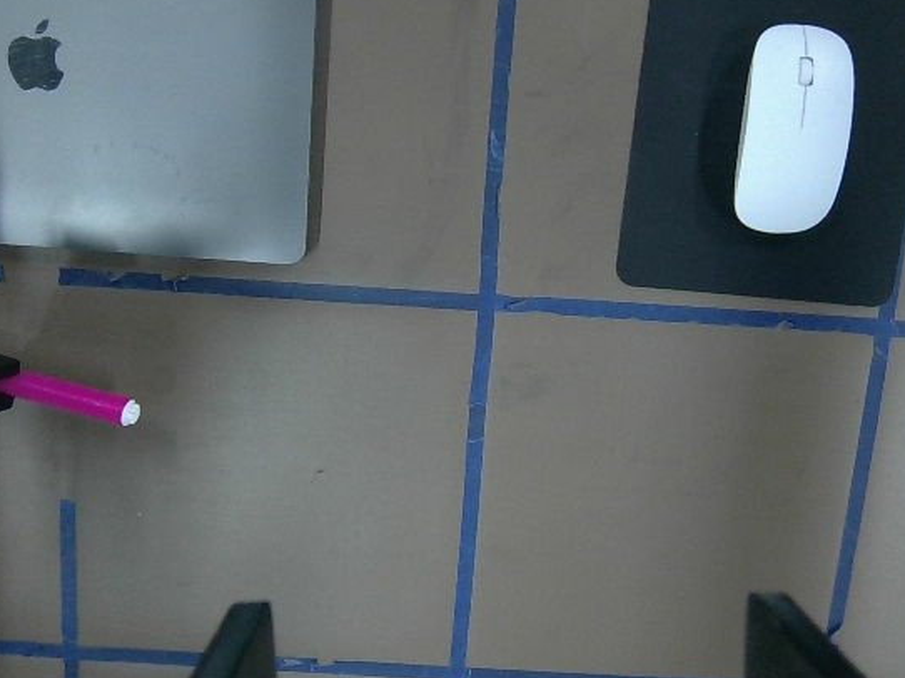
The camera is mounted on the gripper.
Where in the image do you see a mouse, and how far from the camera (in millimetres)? (793, 129), 420 millimetres
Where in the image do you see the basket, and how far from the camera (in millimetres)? not in view
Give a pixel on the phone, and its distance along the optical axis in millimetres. not in this picture
